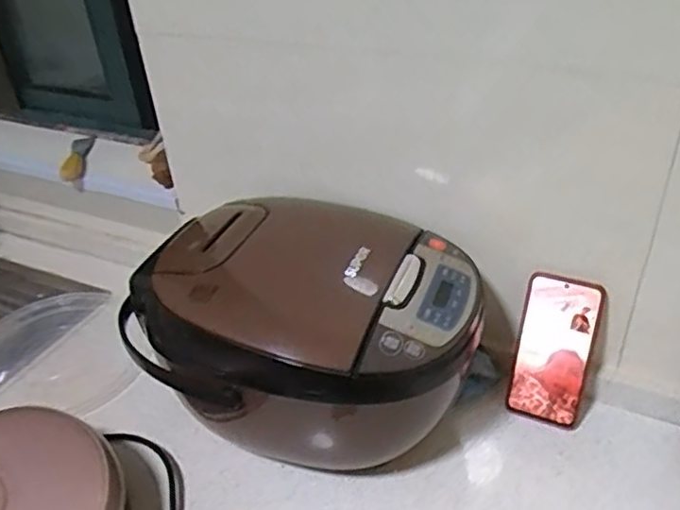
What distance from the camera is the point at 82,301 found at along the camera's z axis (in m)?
0.93

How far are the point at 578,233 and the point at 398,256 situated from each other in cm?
18.4

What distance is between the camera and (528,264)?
2.222 ft

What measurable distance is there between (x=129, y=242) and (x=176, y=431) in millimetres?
381

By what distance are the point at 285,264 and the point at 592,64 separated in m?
0.34

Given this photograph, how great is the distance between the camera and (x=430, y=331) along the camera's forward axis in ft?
1.85

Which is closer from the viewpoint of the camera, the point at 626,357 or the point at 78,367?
the point at 626,357

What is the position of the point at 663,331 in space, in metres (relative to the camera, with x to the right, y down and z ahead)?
(0.334, 0.079, 0.650)

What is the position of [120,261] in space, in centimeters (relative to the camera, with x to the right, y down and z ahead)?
(-35.6, 1.0, 103.5)

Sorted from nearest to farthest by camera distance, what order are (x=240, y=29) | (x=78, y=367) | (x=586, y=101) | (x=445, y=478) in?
(x=586, y=101)
(x=445, y=478)
(x=240, y=29)
(x=78, y=367)

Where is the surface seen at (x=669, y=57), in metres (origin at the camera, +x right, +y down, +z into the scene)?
(0.267, -0.160, 0.510)

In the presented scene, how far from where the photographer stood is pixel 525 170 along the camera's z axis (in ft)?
2.12

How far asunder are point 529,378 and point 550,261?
0.442 ft

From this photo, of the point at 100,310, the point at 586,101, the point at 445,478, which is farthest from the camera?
the point at 100,310

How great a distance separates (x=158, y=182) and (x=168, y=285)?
1.155 feet

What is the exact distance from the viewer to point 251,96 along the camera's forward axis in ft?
2.70

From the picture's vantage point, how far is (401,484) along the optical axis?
651 millimetres

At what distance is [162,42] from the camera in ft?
2.46

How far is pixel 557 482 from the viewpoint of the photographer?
64.3 cm

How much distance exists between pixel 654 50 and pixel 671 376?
13.54 inches

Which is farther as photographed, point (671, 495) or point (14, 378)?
point (14, 378)

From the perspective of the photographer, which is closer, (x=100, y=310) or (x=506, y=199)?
(x=506, y=199)

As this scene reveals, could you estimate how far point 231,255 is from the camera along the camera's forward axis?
62.8 centimetres
